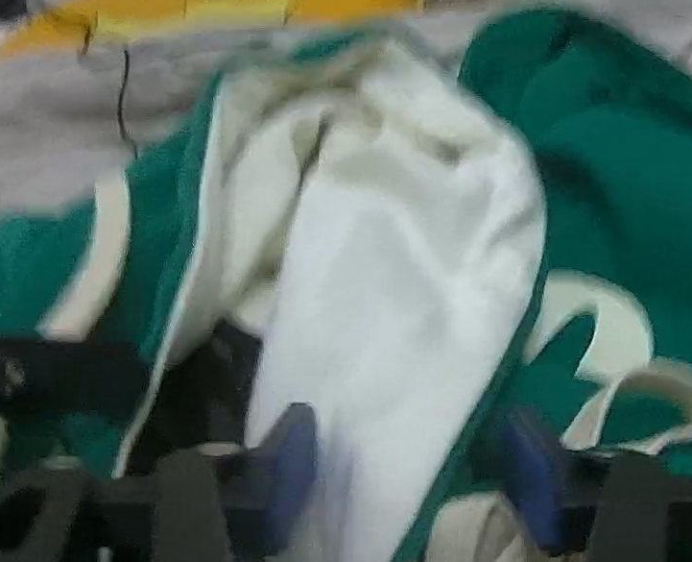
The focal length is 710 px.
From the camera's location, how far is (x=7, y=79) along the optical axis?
800 millimetres

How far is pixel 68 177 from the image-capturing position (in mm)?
625

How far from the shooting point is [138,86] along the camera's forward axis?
0.731m

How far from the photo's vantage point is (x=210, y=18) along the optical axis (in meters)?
0.930

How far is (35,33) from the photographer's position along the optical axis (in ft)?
3.459

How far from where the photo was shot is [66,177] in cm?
62.6

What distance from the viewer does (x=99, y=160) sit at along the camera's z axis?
648 millimetres

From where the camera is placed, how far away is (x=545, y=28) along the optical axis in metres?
0.369
